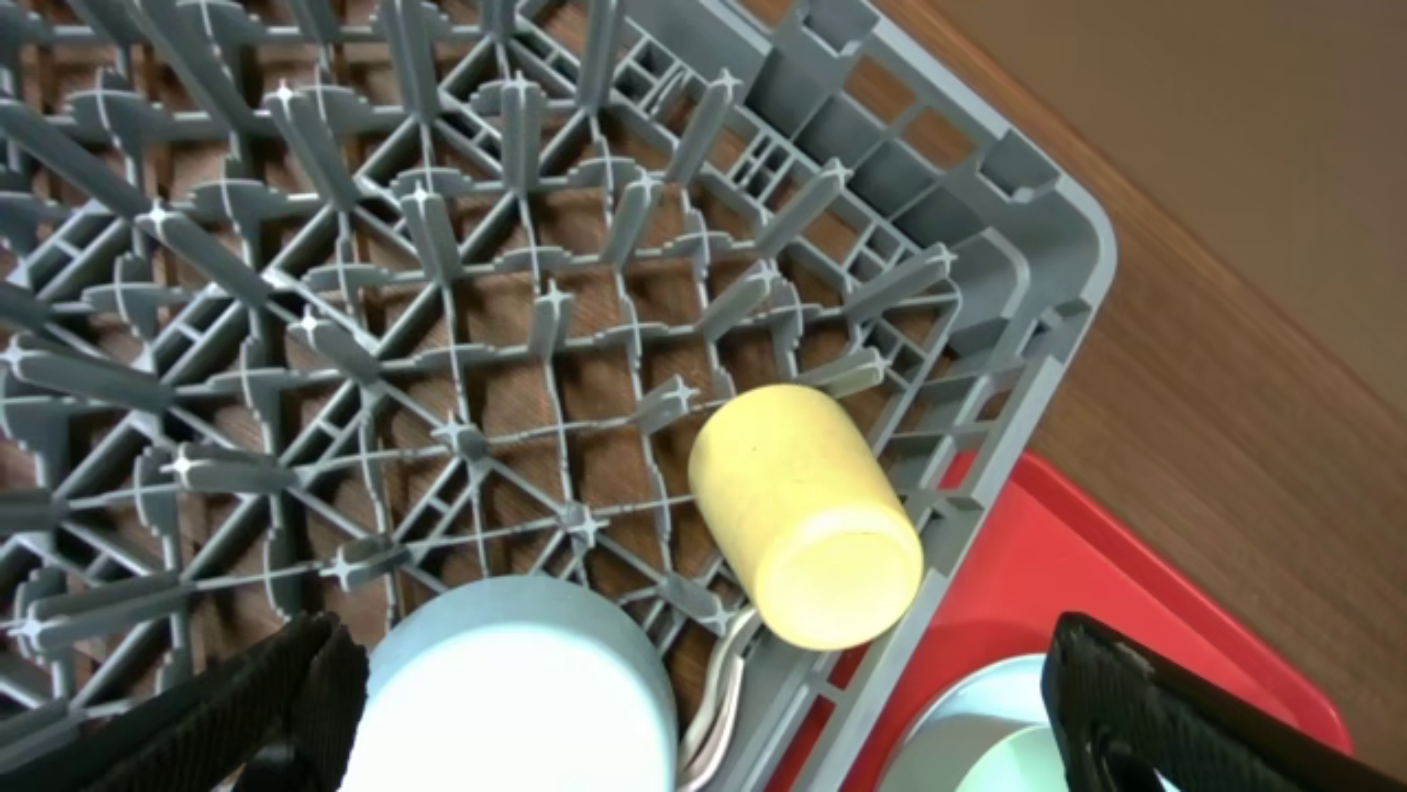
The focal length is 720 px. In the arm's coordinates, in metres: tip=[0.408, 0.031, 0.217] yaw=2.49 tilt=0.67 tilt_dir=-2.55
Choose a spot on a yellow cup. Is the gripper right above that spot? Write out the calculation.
Yellow cup: at (799, 502)
Where the gripper would land: (575, 562)
Offset right in the picture ≈ 0.062 m
Offset up in the picture ≈ 0.024 m
Picture right, in the arm's axes = (cos(yaw), sin(yaw)) = (cos(2.49), sin(2.49)) = (-0.795, 0.606)
Picture up, in the arm's axes = (-sin(yaw), cos(yaw)) = (-0.606, -0.795)
Move = offset right × picture right + offset up × picture up = 0.062 × (-0.795, 0.606) + 0.024 × (-0.606, -0.795) = (-0.064, 0.018) m
New position = tip + move = (0.408, 0.031) + (-0.064, 0.018) = (0.344, 0.049) m
Length of the move = √((-0.064)² + 0.018²) = 0.066 m
Lined up (within 0.02 m)? 0.066 ≥ 0.02, so no
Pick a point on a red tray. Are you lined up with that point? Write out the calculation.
Red tray: at (1058, 562)
Where the gripper would land: (575, 562)
Offset right in the picture ≈ 0.250 m
Offset up in the picture ≈ -0.002 m
Picture right, in the arm's axes = (cos(yaw), sin(yaw)) = (cos(2.49), sin(2.49)) = (-0.795, 0.606)
Picture up, in the arm's axes = (-sin(yaw), cos(yaw)) = (-0.606, -0.795)
Move = offset right × picture right + offset up × picture up = 0.250 × (-0.795, 0.606) + (-0.002) × (-0.606, -0.795) = (-0.198, 0.153) m
New position = tip + move = (0.408, 0.031) + (-0.198, 0.153) = (0.210, 0.184) m
Length of the move = √((-0.198)² + 0.153²) = 0.250 m
Lined up (within 0.02 m)? 0.250 ≥ 0.02, so no
